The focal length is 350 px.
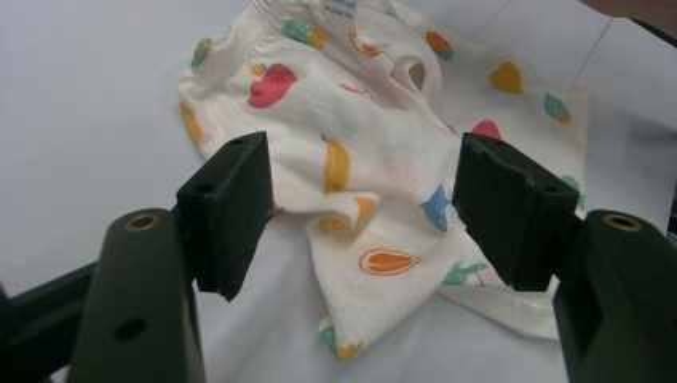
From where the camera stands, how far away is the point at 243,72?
20.3 centimetres

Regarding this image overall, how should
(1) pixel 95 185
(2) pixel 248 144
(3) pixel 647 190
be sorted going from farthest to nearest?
1. (3) pixel 647 190
2. (1) pixel 95 185
3. (2) pixel 248 144

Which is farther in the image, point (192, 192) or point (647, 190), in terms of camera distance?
point (647, 190)

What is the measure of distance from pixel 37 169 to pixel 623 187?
0.355m

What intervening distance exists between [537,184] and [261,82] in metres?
0.158

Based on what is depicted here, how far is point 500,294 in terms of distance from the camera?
0.596ft

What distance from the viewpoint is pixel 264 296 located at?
0.152 meters

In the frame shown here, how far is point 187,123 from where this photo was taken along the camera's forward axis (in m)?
0.183

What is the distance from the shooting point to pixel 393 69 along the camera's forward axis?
0.207 meters

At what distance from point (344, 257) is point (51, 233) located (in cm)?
12.5

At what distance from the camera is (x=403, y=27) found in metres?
0.223

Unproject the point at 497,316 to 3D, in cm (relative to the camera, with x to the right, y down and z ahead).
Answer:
(8.2, 6.4, 17.5)

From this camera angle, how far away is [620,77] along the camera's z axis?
0.316 meters

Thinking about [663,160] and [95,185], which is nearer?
[95,185]

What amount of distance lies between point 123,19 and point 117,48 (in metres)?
0.025

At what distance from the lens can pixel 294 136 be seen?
18.9 cm

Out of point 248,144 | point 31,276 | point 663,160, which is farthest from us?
point 663,160

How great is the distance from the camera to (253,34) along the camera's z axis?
8.07 inches

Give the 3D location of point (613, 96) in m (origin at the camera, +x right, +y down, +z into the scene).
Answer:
(0.243, -0.083, 0.300)

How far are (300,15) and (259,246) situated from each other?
14.4 cm

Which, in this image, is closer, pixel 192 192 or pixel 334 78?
pixel 192 192

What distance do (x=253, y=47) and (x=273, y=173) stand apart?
8.2cm

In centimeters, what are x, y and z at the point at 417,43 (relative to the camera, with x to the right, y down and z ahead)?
(5.1, -9.3, 21.9)
